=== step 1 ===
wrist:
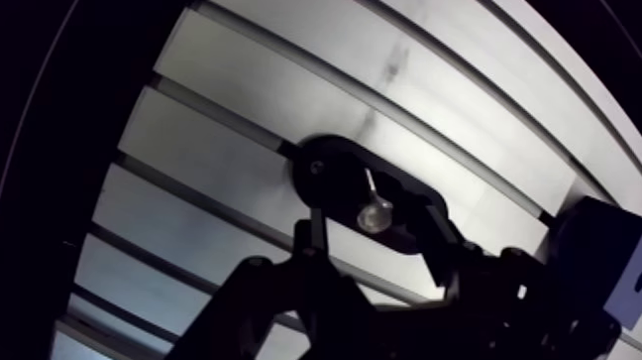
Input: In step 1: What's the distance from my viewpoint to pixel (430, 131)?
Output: about 23.3cm
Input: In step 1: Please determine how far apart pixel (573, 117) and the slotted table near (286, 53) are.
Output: about 21.8cm
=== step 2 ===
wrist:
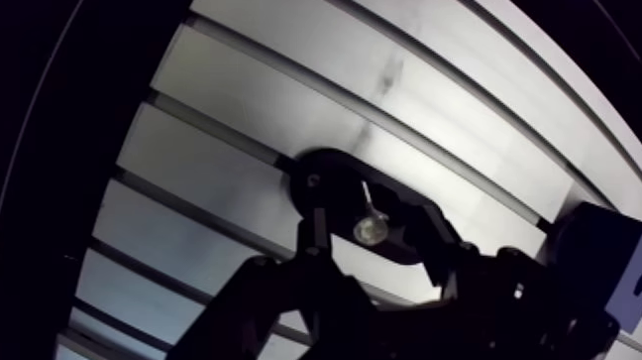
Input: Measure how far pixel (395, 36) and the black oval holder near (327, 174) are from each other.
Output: about 9.5cm
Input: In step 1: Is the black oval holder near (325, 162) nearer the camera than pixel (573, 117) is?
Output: yes
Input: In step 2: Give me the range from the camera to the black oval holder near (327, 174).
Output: about 21.2cm
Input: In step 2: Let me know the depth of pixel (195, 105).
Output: about 20.3cm
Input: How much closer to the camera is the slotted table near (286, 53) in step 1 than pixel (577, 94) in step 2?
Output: 3.8cm
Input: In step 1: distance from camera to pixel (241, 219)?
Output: about 22.6cm
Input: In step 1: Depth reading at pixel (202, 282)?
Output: about 22.9cm
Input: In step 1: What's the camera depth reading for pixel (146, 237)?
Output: about 21.3cm
